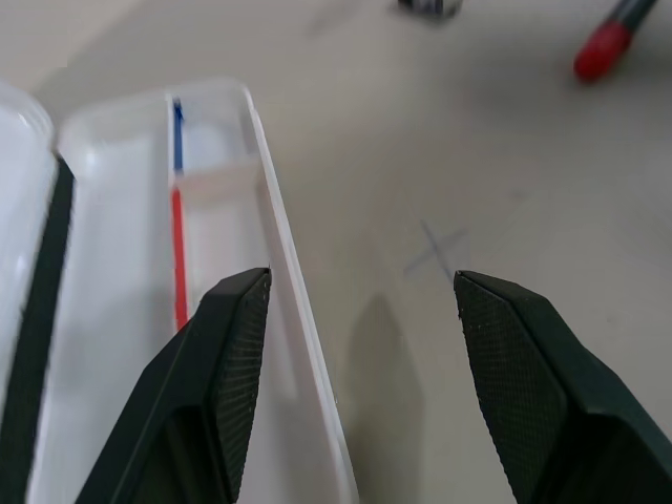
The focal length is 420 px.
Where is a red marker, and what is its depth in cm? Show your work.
Position in the image: (610, 41)
Edges: (600, 26), (628, 47)
Size in pixels = sqrt((628 - 600)^2 + (47 - 26)^2) = 35 px
True size ≈ 1.7 cm
Distance = focal length * true size / size in pixels = 420 * 1.7 / 35 = 20.4 cm
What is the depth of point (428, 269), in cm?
14.2
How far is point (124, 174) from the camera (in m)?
0.187
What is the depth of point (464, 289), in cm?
9.7
